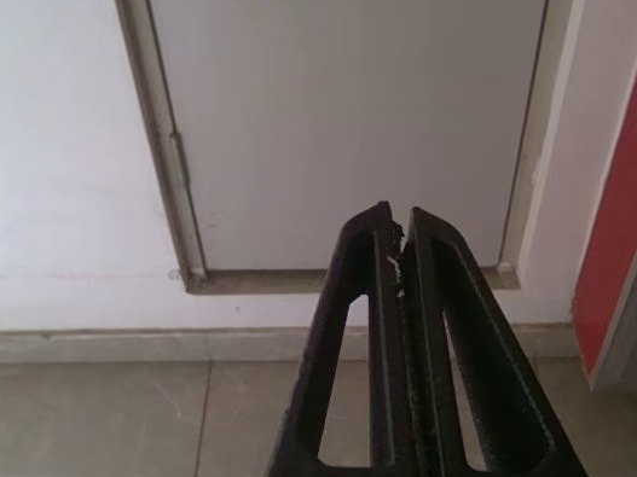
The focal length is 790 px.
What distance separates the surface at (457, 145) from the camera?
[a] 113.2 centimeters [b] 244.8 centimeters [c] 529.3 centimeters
[a] 113.2 centimeters
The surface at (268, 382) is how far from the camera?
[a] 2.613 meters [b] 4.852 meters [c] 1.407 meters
[c] 1.407 meters
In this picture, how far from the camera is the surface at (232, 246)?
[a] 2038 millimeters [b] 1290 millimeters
[b] 1290 millimeters
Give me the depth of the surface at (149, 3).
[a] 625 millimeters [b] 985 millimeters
[b] 985 millimeters
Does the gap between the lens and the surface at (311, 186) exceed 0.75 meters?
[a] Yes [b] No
[a] Yes
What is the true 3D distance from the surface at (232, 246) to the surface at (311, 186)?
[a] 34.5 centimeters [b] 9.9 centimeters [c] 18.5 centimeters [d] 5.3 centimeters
[c] 18.5 centimeters
